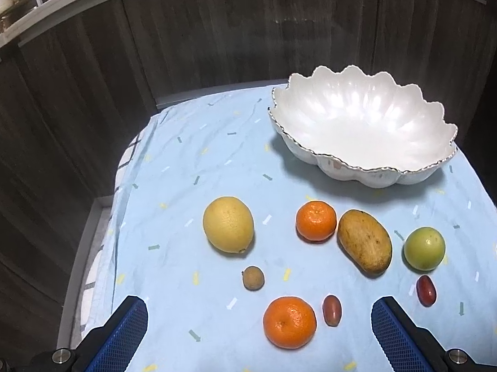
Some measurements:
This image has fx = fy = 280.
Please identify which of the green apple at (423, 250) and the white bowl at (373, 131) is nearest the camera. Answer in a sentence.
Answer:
The green apple at (423, 250) and the white bowl at (373, 131) differ in depth, and the closer of them is the green apple.
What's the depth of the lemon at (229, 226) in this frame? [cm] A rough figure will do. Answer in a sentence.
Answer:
The distance from the camera to the lemon at (229, 226) is 27 cm.
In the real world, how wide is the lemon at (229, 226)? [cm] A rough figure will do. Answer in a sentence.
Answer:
The span of the lemon at (229, 226) from edge to edge is 5 cm.
